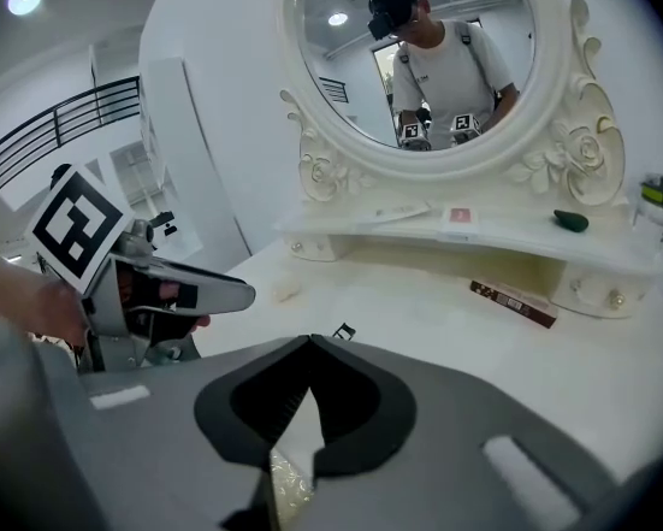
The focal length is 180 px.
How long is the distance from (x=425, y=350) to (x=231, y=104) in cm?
94.5

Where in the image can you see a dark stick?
[515, 302]

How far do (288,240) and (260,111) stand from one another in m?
0.456

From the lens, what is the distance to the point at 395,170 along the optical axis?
30.3 centimetres

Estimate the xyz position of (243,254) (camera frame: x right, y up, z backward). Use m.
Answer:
(-0.566, 0.063, -1.089)

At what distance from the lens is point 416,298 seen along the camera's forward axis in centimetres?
26.3

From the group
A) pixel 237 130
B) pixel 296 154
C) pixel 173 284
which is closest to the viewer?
pixel 173 284

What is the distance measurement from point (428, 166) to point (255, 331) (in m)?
0.399

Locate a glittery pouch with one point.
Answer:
(284, 485)

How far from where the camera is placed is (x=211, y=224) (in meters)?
0.895

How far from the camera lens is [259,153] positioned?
1.848 feet

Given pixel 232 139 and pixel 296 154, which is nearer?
pixel 296 154

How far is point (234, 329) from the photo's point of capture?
0.290m

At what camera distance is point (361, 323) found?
0.251 metres

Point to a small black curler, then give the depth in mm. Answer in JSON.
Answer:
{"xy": [345, 334], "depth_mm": 218}

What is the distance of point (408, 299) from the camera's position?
0.873 feet

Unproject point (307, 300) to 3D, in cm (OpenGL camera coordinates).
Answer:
(-4.2, -6.2, -31.9)

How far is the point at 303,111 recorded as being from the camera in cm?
32.6

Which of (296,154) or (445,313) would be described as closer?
(445,313)

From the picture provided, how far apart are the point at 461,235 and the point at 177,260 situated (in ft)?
3.965
